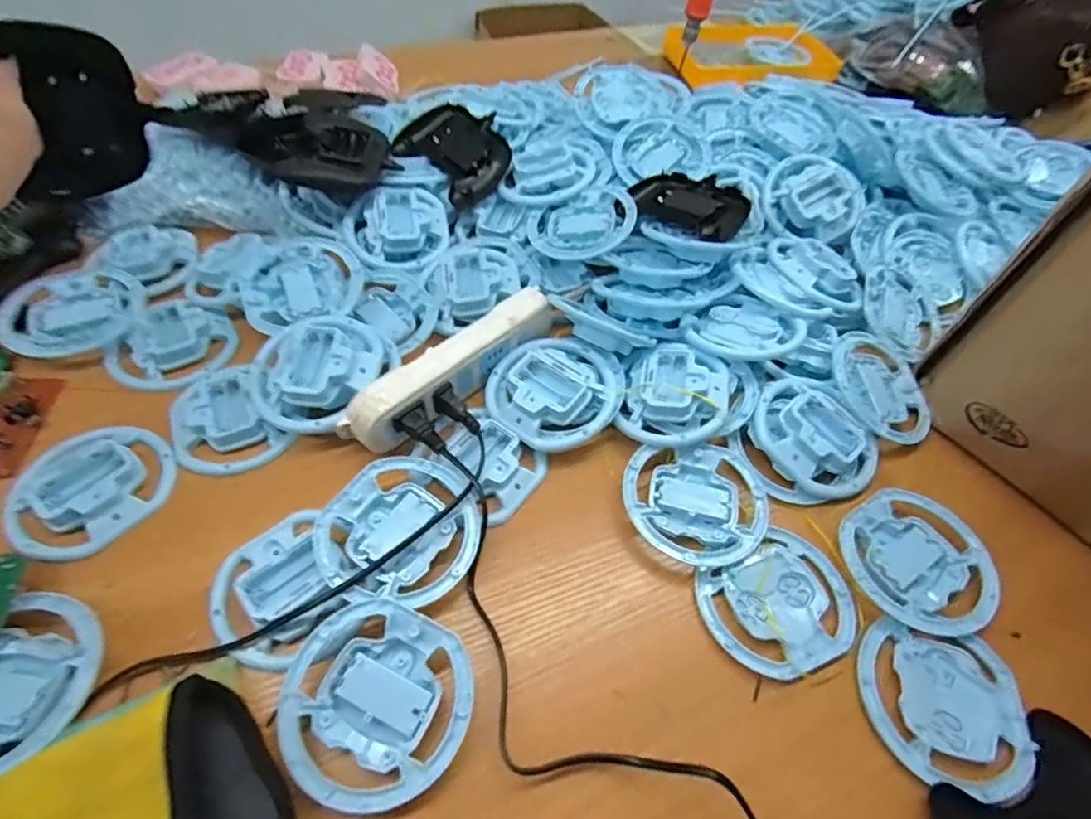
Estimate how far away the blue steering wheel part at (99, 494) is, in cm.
38.8
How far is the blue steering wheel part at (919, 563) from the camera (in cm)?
39.3
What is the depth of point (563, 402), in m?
0.431
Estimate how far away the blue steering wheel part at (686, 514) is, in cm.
40.8
